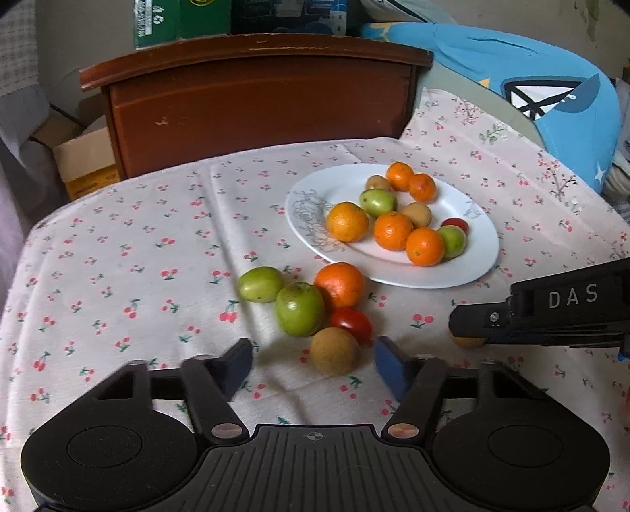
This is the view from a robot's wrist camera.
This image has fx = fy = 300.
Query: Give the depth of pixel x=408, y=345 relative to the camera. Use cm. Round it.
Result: 18
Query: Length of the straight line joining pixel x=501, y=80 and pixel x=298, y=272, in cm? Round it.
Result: 36
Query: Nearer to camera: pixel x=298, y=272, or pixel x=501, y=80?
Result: pixel x=298, y=272
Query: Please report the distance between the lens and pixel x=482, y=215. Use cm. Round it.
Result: 28
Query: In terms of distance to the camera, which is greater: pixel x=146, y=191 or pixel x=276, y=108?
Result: pixel x=276, y=108
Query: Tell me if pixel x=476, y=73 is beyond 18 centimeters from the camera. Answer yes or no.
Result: Yes.
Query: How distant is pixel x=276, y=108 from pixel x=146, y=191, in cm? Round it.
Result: 20
